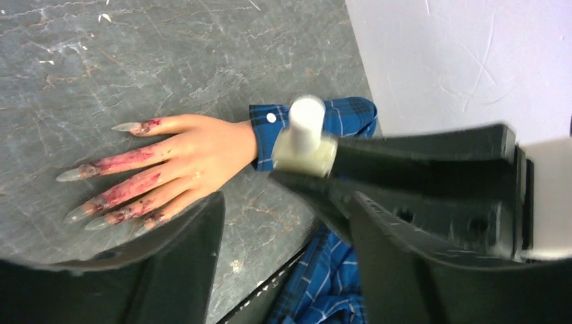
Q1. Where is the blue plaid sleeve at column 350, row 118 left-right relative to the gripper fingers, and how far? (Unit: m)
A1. Right: 0.108 m

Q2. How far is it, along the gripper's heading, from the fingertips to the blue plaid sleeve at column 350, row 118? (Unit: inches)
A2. 11.9 in

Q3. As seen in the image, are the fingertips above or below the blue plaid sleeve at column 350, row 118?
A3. Below

